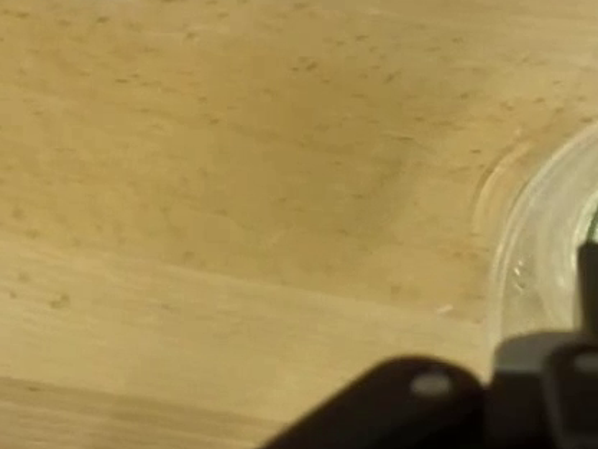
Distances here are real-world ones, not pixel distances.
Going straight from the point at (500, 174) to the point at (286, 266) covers 72 millimeters.
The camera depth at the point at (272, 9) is 315 millimeters.
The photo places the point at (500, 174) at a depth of 324 millimeters.
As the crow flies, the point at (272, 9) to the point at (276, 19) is 3 millimeters.
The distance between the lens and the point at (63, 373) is 333 millimeters.
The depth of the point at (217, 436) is 338 millimeters.
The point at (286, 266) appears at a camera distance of 329 millimeters.
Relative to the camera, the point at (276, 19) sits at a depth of 316 millimeters.
